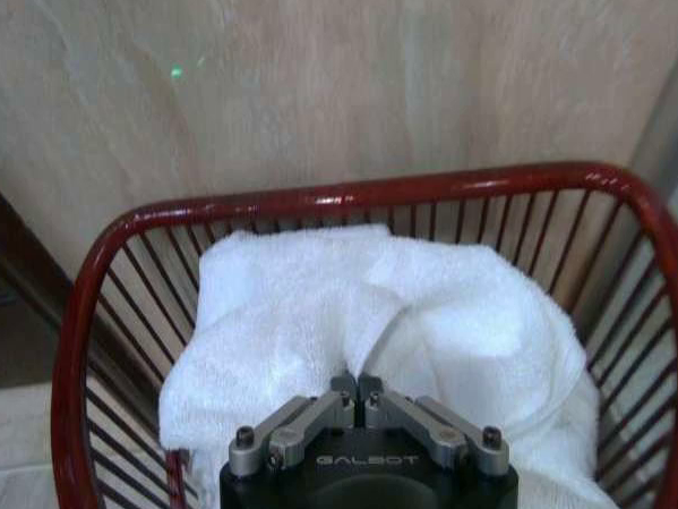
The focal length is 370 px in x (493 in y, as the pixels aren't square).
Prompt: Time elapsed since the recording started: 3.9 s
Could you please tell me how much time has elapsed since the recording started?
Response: 3.9 seconds

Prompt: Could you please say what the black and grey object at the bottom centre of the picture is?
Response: A robot gripper

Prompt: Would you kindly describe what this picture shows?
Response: A black and grey robot gripper reaches over a dark red basket with barred sides that contains white, towel-like fabric, in front of a beige, marbled surface.

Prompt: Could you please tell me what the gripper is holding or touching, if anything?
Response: The gripper's closed fingertips appear to be touching or pinching a white, fluffy cloth.

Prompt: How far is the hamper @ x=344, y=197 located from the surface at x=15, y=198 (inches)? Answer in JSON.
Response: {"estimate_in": 10.9}

